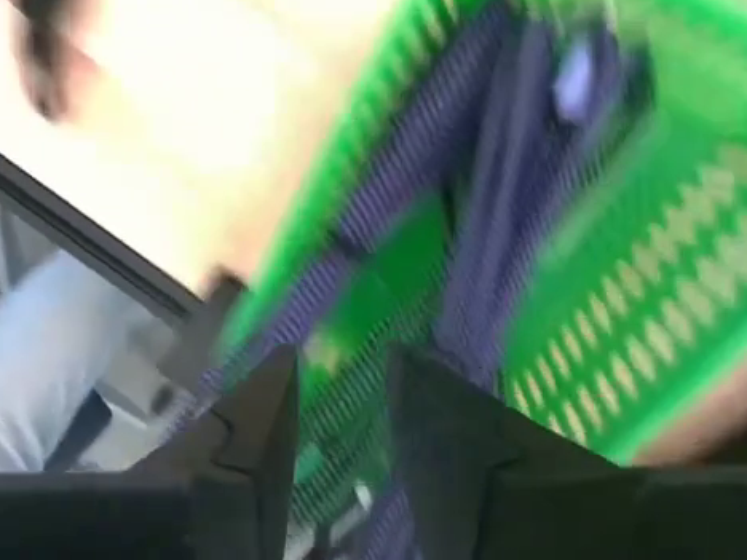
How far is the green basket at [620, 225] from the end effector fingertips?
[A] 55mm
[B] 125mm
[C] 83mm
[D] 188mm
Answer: [B] 125mm
